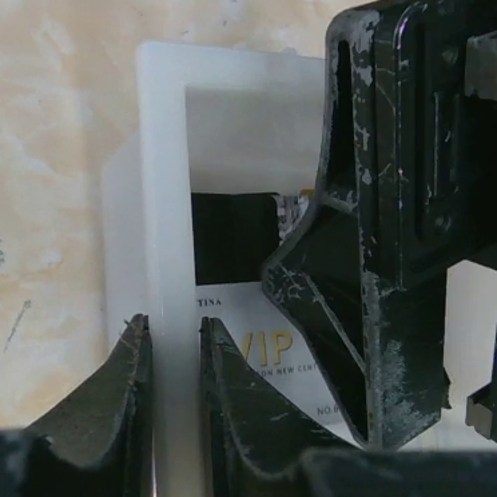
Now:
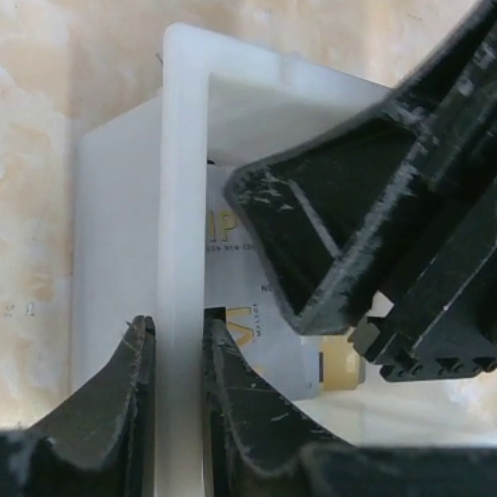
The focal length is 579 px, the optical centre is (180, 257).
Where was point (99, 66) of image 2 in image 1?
[128, 131]
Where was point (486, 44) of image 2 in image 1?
moved
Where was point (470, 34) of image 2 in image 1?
moved
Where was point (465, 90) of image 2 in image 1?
moved
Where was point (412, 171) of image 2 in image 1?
moved
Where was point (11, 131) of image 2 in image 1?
[59, 216]
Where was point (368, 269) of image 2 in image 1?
moved
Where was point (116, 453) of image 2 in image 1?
on the gripper
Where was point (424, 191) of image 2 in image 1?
moved
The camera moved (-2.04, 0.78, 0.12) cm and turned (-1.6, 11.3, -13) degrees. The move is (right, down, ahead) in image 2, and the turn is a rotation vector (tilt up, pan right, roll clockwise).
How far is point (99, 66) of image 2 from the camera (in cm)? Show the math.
Match in image 1: (128, 131)
Lens distortion: small
Without the rotation = (128, 131) rotated by (1.6, -11.3, 13) degrees = (43, 87)
Shift in x = 43 - 99 = -56 px
Pixels from centre = 43 - 180 = -137 px
Depth = (focal length * move right - pixels from centre * move ahead) / shift = (579 * (-2.04) - (-137) * 0.12) / (-56) = (-1181.16 - (-16.44)) / (-56) = -1164.72 / (-56) = 20.8 cm
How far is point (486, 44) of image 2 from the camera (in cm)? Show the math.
Match in image 1: it moved, so can't triangulate
Estimated depth ~ 12.1 cm
